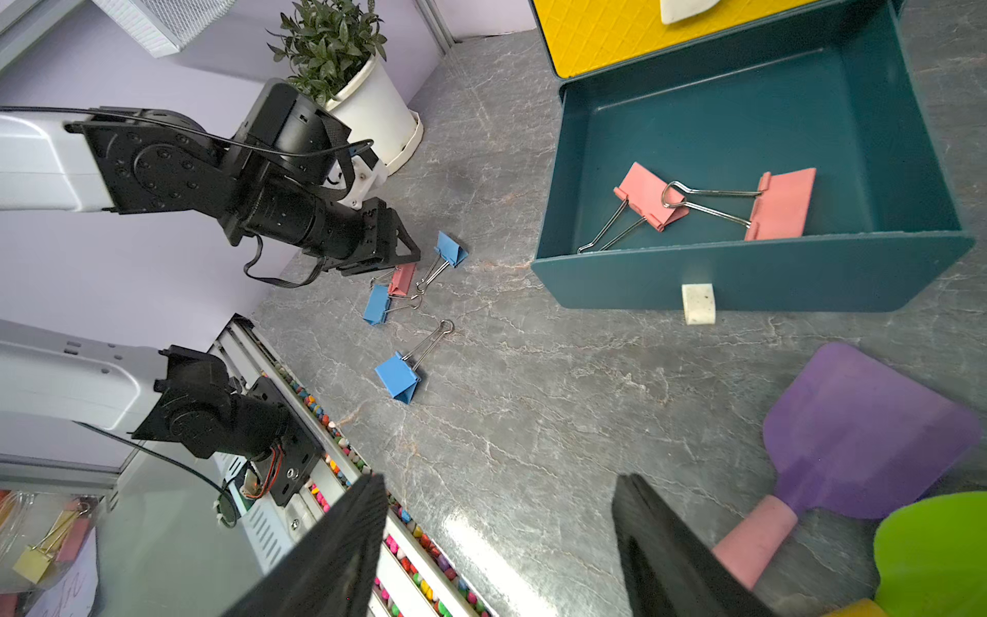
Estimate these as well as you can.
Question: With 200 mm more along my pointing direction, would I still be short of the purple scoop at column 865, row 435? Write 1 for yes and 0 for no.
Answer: 0

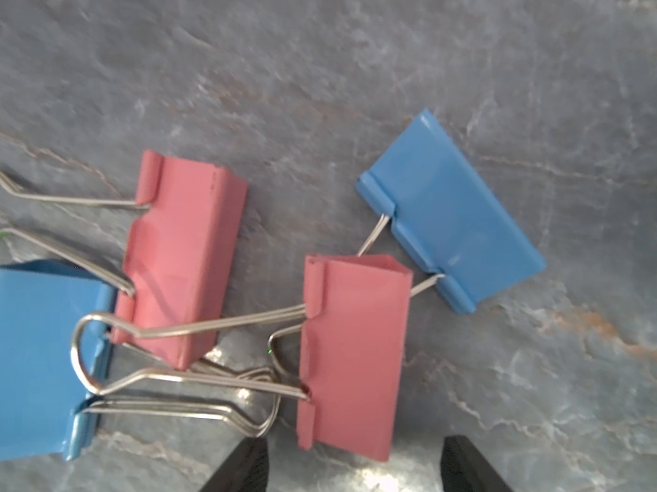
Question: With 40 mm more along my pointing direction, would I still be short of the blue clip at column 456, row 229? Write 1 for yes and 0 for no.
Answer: 0

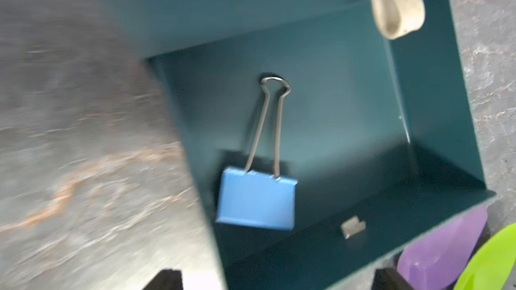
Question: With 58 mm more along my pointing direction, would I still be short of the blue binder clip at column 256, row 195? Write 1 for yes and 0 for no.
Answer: 1

